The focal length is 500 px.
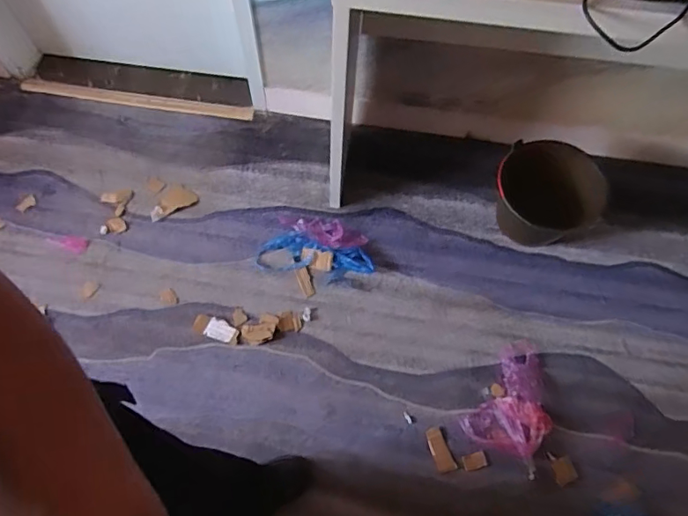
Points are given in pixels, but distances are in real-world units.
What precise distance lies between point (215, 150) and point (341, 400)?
0.828m

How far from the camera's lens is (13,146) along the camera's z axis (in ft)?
4.801

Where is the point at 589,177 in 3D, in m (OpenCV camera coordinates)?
(0.591, -0.195, 1.236)

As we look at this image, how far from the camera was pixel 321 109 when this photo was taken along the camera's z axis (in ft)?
4.783

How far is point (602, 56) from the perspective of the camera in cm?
119.6

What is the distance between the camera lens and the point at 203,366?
49.54 inches

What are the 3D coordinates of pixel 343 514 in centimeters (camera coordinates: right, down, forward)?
(-0.4, 58.2, 112.6)

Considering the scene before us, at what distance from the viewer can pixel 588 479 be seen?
115.8cm

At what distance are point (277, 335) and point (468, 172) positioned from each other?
0.769m

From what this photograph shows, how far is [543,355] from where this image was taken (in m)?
1.284

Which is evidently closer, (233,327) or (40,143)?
(233,327)

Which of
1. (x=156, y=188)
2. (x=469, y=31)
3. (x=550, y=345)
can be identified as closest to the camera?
(x=469, y=31)

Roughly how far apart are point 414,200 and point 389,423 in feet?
2.011

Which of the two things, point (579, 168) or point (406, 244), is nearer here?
point (579, 168)

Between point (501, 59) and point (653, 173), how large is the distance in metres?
0.635

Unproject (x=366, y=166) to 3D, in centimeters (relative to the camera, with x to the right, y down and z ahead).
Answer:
(6.6, -28.2, 154.1)

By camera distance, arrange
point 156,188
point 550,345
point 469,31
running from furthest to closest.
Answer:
point 156,188
point 550,345
point 469,31

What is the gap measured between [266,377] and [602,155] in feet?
3.831

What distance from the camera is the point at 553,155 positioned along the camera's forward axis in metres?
1.249

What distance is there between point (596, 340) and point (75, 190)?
149.2 cm

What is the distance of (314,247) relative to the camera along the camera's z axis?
4.450ft

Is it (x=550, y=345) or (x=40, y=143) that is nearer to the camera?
(x=550, y=345)

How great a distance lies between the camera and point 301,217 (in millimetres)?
1412
